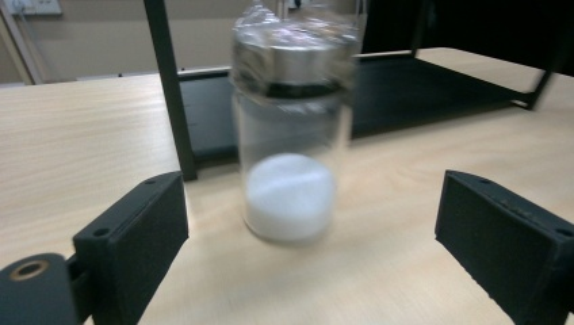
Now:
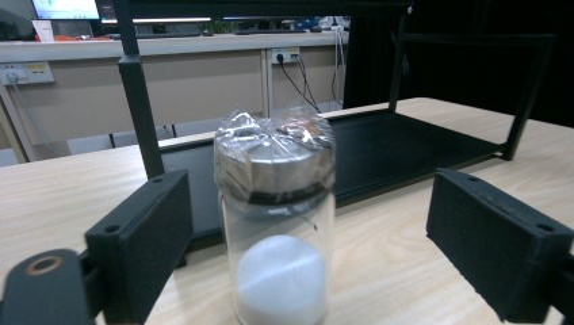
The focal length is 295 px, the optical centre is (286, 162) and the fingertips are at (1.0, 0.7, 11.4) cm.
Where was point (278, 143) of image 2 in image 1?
[299, 36]
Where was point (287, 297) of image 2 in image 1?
[296, 204]
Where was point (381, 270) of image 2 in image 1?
[387, 195]
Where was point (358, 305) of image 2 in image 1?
[361, 221]
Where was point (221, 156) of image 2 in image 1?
[240, 45]
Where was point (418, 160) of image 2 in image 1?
[436, 102]
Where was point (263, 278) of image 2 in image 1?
[273, 187]
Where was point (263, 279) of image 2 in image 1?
[273, 188]
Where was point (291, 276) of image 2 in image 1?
[301, 188]
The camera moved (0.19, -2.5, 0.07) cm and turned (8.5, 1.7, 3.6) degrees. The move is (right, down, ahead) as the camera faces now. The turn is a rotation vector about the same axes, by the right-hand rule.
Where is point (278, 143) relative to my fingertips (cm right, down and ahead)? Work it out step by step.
Same point in image 1: (299, 36)
Lens distortion: small
Corrected for the turn = (299, 36) rotated by (-8.5, -1.7, -3.6) degrees = (284, 85)
Shift in y = 85 − 143 = -58 px
Pixels from centre = 85 − 162 = -77 px
Depth = (focal length × move down − pixels from centre × move ahead) ÷ shift = (295 × (-2.5) − (-77) × 0.07) ÷ (-58) = (-737.5 − (-5.39)) ÷ (-58) = -732.11 ÷ (-58) = 12.6 cm
Right of the camera = (x − centre x) × depth ÷ focal length = (278 − 286) × 12.6 ÷ 295 = -0.3 cm
Down from the camera = (y − centre y) × depth ÷ focal length = (143 − 162) × 12.6 ÷ 295 = -0.8 cm
Offset = (right, down, depth) − fingertips = (-0.3, -0.8, 12.6) − (1.0, 0.7, 11.4) = (-1.3, -1.5, 1.2) cm
Between the fingers? no
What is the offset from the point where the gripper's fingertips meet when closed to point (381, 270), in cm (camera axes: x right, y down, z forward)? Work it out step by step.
Same point in image 1: (387, 195)
Lens distortion: small
Corrected for the turn = (387, 195) rotated by (-8.5, -1.7, -3.6) degrees = (383, 233)
Shift in y = 233 − 270 = -37 px
Pixels from centre = 233 − 162 = 71 px
Depth = (focal length × move down − pixels from centre × move ahead) ÷ shift = (295 × (-2.5) − 71 × 0.07) ÷ (-37) = (-737.5 − 4.97) ÷ (-37) = -742.47 ÷ (-37) = 20.1 cm
Right of the camera = (x − centre x) × depth ÷ focal length = (381 − 286) × 20.1 ÷ 295 = 6.5 cm
Down from the camera = (y − centre y) × depth ÷ focal length = (270 − 162) × 20.1 ÷ 295 = 7.4 cm
Offset = (right, down, depth) − fingertips = (6.5, 7.4, 20.1) − (1.0, 0.7, 11.4) = (5.5, 6.7, 8.7) cm
Between the fingers? no
